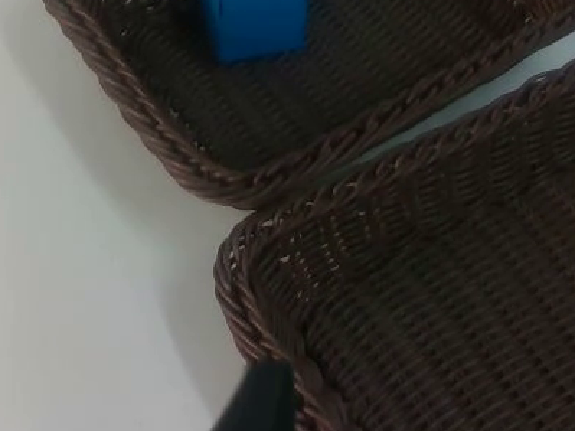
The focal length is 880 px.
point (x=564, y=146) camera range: 48.0 centimeters
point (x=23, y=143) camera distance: 48.6 centimeters
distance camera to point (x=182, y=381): 42.7 centimeters
